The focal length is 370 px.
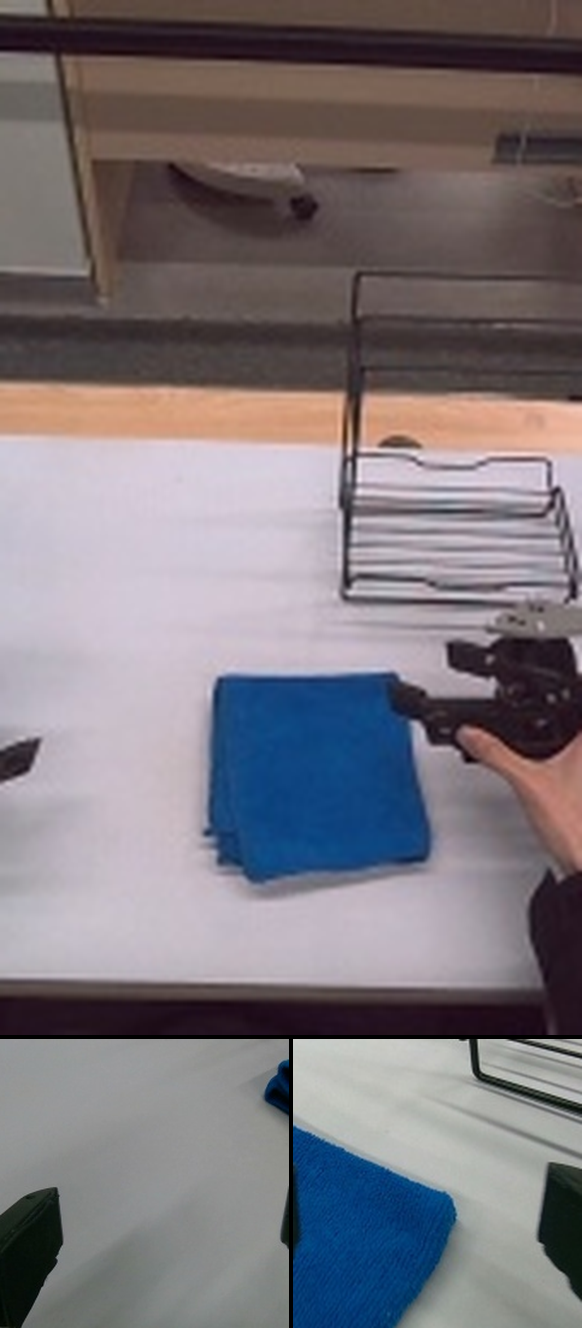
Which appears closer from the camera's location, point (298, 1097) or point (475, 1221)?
point (475, 1221)

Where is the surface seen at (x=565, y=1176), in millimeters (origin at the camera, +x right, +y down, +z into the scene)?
(29, -2, 89)

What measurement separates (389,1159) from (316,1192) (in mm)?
41

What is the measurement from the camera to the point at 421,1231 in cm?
15.4

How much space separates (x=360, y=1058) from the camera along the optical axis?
24.0 centimetres

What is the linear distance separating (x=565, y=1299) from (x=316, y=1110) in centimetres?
16.4

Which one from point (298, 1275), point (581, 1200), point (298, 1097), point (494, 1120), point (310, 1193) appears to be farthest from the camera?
point (298, 1097)

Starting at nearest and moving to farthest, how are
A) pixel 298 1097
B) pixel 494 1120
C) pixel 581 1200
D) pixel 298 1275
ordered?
pixel 581 1200
pixel 298 1275
pixel 494 1120
pixel 298 1097

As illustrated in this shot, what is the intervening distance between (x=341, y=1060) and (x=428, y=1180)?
0.392ft

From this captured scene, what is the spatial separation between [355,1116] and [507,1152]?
3.45 inches

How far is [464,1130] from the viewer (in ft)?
0.63

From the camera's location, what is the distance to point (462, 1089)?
210 millimetres

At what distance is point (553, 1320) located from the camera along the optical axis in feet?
0.46

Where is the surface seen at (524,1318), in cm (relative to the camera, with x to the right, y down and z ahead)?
(3.0, 4.8, 14.0)

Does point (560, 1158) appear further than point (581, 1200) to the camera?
Yes

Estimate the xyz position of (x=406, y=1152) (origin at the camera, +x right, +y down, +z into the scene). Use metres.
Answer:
(-0.016, -0.016, 0.189)

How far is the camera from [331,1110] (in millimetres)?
215

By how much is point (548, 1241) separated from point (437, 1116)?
0.12 metres

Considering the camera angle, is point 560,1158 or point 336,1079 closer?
point 560,1158

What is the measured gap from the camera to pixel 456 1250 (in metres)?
0.16

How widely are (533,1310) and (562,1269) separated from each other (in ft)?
0.19

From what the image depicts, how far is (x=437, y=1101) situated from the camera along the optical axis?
20.8 centimetres

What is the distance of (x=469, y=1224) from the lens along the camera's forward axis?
0.16 meters
